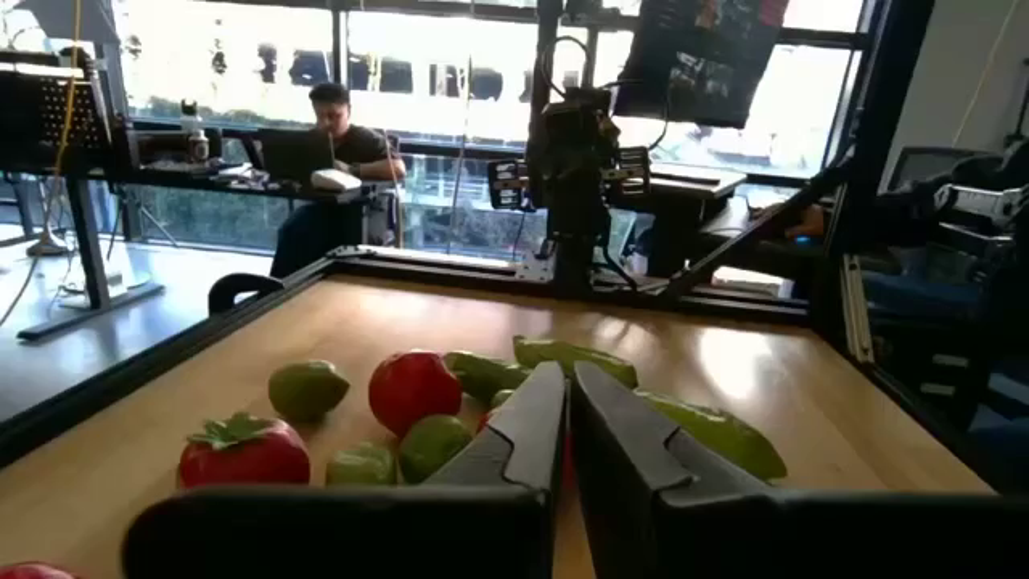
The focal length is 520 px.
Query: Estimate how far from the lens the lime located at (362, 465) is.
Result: 0.312 m
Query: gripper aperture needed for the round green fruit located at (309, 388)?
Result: 0.054 m
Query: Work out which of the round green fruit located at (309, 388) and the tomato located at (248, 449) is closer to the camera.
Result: the tomato
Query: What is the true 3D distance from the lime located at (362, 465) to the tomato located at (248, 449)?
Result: 0.064 m
